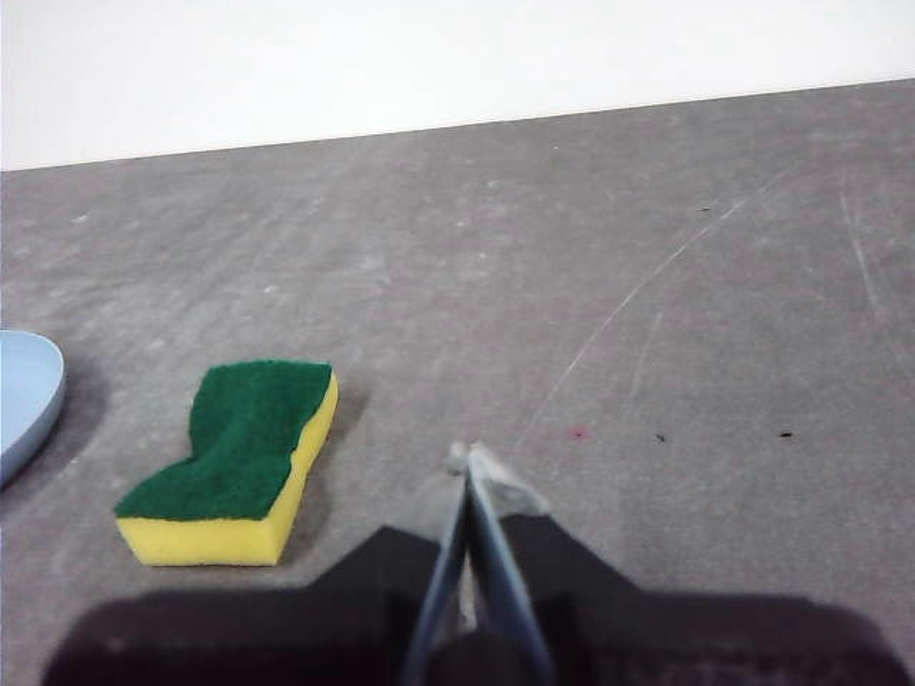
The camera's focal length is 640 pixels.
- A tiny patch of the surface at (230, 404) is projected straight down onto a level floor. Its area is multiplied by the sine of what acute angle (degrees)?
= 73
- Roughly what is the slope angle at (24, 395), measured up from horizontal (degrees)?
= 10
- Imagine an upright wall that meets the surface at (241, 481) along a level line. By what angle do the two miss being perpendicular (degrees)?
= 12
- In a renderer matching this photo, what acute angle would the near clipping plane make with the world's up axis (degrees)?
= 34
